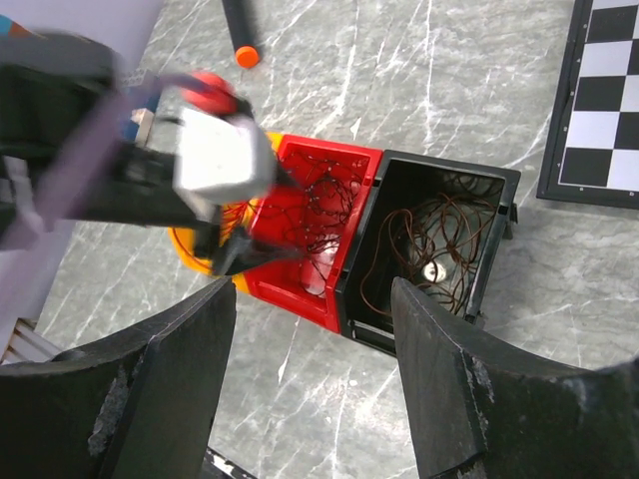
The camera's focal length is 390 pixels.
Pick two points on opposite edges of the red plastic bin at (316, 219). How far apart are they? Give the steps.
Real size ~ 18.0 cm
Edge pixels: (287, 310), (328, 142)
Size in the image = sqrt((328 - 287)**2 + (310 - 142)**2) = 173 px
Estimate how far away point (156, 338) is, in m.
0.09
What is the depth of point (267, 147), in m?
0.23
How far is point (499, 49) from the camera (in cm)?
42.5
